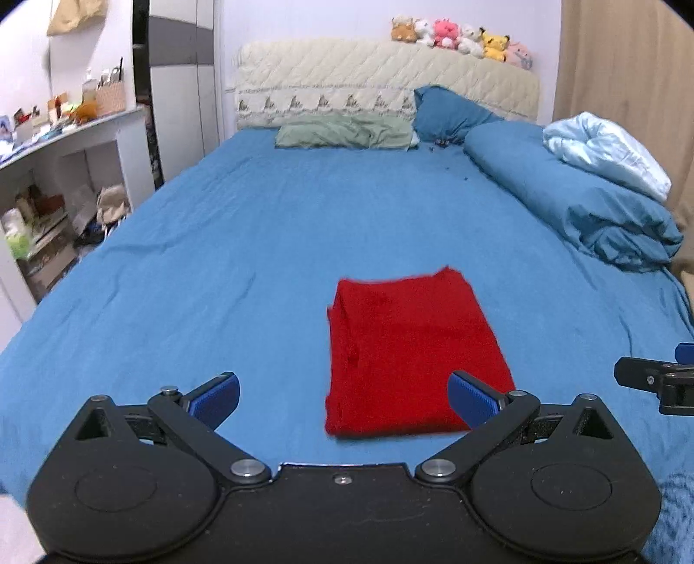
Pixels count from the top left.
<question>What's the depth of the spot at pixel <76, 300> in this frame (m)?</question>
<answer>Around 0.434 m.</answer>
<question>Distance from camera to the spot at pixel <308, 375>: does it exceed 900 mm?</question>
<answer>No.</answer>
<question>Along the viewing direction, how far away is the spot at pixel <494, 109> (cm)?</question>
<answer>Around 139.9 cm.</answer>
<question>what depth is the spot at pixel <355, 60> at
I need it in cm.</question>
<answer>Around 132.3 cm.</answer>
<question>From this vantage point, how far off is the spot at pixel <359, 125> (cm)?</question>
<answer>Around 125.6 cm.</answer>
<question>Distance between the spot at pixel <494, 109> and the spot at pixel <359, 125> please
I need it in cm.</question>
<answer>Around 84.3 cm.</answer>
